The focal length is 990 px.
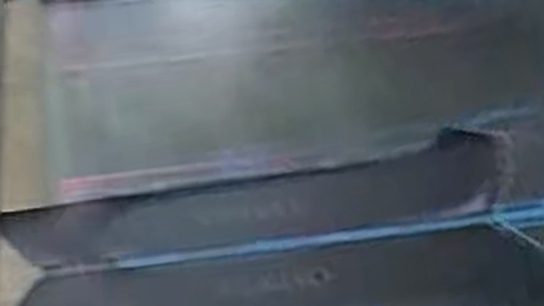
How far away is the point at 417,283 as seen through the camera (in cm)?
78.8

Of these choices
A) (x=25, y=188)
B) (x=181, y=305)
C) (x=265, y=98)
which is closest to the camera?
(x=181, y=305)

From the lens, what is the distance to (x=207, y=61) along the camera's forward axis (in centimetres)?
104.3

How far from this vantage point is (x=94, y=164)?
0.891 metres

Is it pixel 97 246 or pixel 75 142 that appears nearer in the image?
pixel 97 246

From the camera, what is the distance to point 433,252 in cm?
81.3

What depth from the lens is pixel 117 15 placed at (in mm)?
1104

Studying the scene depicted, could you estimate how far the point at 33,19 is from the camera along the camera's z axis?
107.7 cm

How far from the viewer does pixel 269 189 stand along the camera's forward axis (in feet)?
2.897

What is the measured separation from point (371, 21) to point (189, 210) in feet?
1.169

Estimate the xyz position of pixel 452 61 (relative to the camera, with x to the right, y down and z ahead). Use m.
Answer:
(0.187, -0.095, 1.029)

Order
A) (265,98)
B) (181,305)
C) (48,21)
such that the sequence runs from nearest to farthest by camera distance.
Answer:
1. (181,305)
2. (265,98)
3. (48,21)

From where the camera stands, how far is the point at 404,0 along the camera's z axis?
1126 millimetres

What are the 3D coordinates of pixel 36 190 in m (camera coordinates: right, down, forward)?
(-0.205, 0.033, 0.861)

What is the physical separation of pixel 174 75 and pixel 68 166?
0.187m

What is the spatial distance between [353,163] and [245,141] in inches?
4.04

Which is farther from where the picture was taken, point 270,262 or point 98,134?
point 98,134

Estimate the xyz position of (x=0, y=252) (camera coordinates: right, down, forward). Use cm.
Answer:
(-22.1, 8.1, 80.7)

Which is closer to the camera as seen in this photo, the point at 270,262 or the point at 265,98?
the point at 270,262

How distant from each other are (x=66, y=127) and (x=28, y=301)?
21.3 cm

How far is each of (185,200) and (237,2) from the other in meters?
0.342

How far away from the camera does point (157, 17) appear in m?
1.102

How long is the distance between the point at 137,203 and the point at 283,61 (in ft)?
0.852
